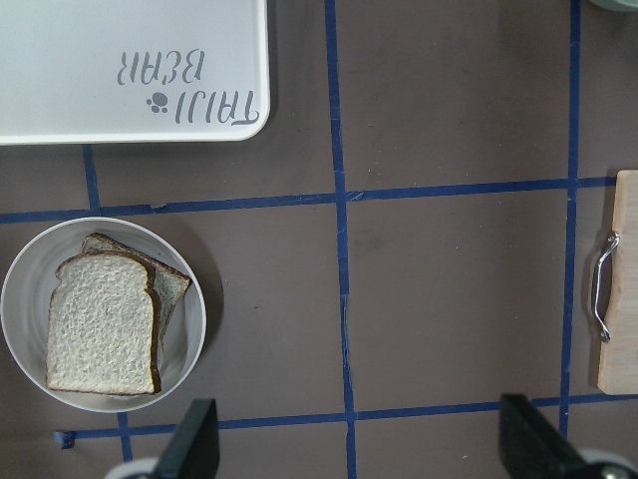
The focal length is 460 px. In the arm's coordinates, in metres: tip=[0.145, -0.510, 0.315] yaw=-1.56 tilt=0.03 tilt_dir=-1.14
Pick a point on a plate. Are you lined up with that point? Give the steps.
Plate: at (30, 284)
Spot straight below the gripper: (324, 266)
Error right in the image ≈ -0.293 m
Error up in the image ≈ -0.008 m
Image right, in the arm's axes = (cos(yaw), sin(yaw)) = (cos(-1.56), sin(-1.56)) = (0.011, -1.000)
Image up, in the arm's axes = (-sin(yaw), cos(yaw)) = (1.000, 0.011)
Move = error right * image right + error up * image up = -0.293 * (0.011, -1.000) + (-0.008) * (1.000, 0.011) = (-0.011, 0.293) m
Target = tip + move = (0.145, -0.510) + (-0.011, 0.293) = (0.134, -0.217) m
Length of the move = sqrt((-0.011)^2 + 0.293^2) = 0.293 m
Lined up (within 0.02 m)? 0.293 >= 0.02, so no
